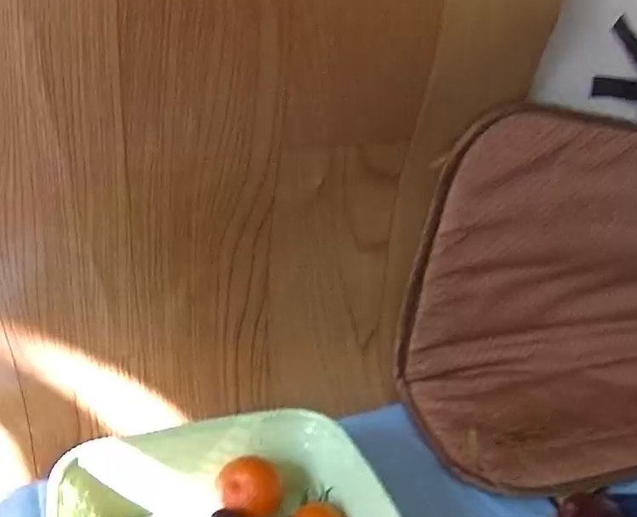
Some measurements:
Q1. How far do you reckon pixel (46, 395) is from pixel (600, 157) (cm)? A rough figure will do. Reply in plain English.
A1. The real-world distance between pixel (46, 395) and pixel (600, 157) is approximately 44 cm.

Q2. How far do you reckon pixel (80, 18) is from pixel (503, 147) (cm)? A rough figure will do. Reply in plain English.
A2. The real-world distance between pixel (80, 18) and pixel (503, 147) is approximately 28 cm.

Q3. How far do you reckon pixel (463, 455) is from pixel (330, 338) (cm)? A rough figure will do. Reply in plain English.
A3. The real-world distance between pixel (463, 455) and pixel (330, 338) is approximately 13 cm.

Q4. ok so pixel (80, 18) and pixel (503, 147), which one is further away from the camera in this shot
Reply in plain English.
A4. Between pixel (80, 18) and pixel (503, 147), the object deeper in the scene is pixel (503, 147).

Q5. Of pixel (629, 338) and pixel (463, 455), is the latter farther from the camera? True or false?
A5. False.

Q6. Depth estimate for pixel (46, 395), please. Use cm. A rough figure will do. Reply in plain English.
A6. Pixel (46, 395) is at a depth of 40 cm.

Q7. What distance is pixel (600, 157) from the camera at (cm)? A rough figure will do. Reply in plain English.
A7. The distance from the camera to pixel (600, 157) comes out to 45 cm.

